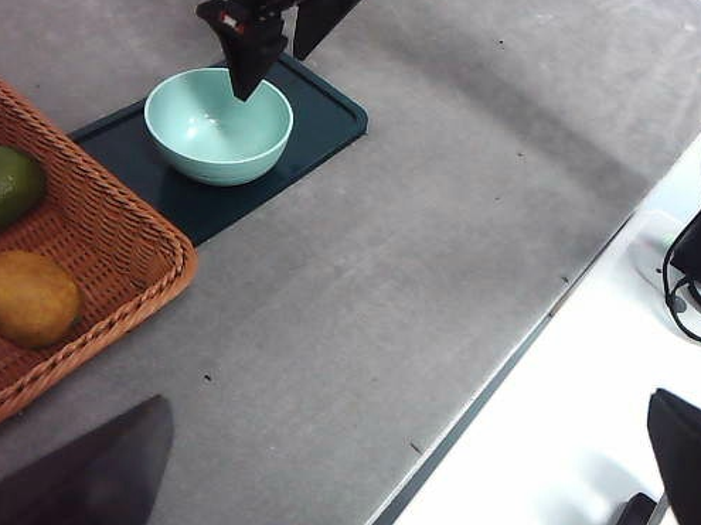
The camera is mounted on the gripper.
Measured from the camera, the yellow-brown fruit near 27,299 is 16.5 inches away.
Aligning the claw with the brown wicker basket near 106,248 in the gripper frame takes 9.3 inches left and 3.8 inches down.
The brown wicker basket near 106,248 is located 17.3 inches from the end effector's fingertips.
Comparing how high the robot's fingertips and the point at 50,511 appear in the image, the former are higher.
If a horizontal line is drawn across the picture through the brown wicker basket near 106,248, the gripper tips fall below it.
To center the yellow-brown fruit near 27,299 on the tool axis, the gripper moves 9.9 inches left and 4.0 inches down.
